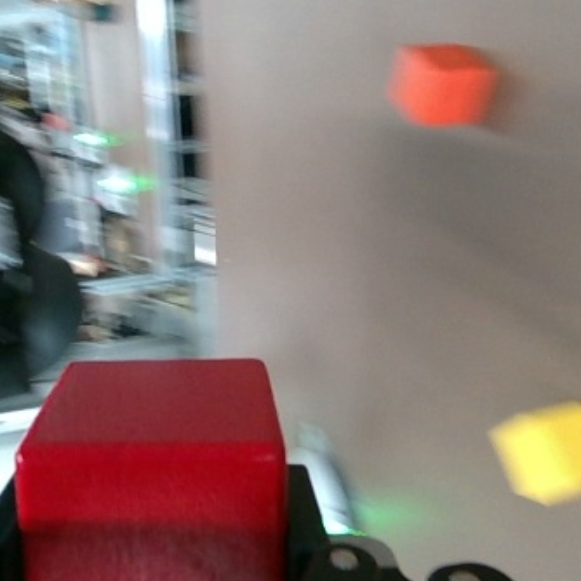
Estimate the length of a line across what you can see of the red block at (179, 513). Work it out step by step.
Actual span ≈ 5.0 cm
Endpoints: (20, 513), (284, 513)
Apparent span = 284 - 20 = 264 px
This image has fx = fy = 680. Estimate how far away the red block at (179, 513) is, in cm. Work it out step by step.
Distance = focal length * actual span / apparent span = 680 * 5.0 / 264 = 12.9 cm
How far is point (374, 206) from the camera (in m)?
0.749
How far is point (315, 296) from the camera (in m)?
0.956
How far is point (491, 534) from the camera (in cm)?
61.3
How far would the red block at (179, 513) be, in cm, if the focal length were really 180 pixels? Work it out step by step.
Distance = focal length * actual span / apparent span = 180 * 5.0 / 264 = 3.4 cm
